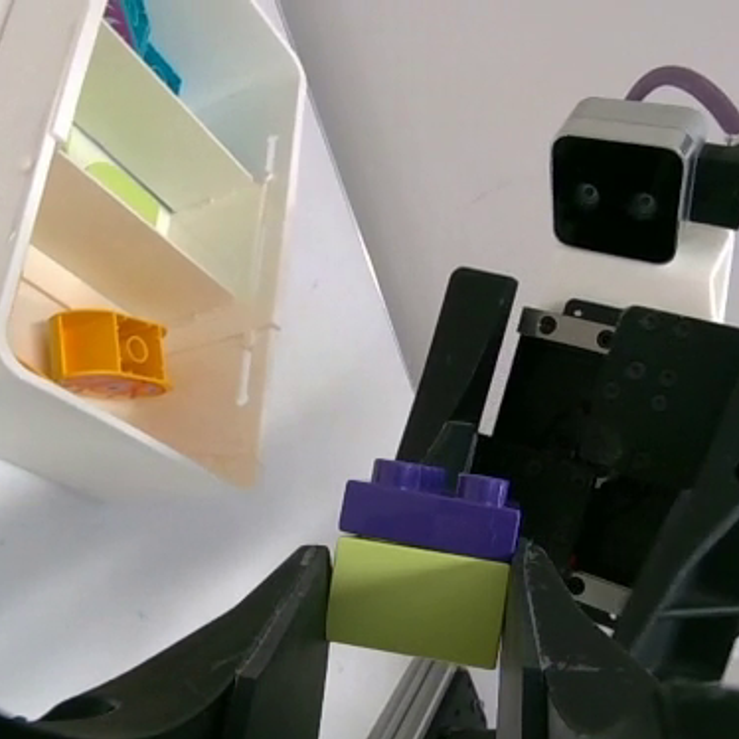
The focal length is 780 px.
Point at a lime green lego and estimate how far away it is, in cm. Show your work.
Location: (410, 601)
Endpoints: (408, 653), (425, 550)
Size in the image = sqrt((425 - 408)**2 + (653 - 550)**2) = 104 px
Physical size ~ 1.9 cm
Distance from the camera = focal length * physical size / size in the image = 780 * 1.9 / 104 = 14.2 cm
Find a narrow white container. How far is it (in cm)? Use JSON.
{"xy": [26, 242], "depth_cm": 27.5}
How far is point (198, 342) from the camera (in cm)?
42.3
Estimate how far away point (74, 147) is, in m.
0.418
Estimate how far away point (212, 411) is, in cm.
40.0
